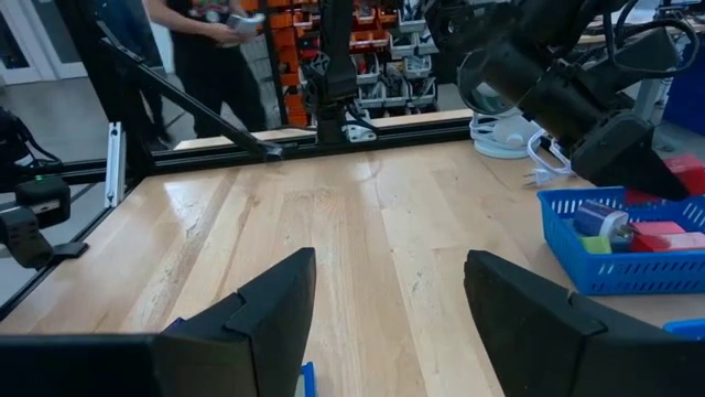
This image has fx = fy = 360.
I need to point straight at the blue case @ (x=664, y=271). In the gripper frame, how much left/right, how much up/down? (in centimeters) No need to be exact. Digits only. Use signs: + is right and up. [+25, -11]
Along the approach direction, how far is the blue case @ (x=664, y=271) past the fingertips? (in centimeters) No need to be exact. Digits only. 16
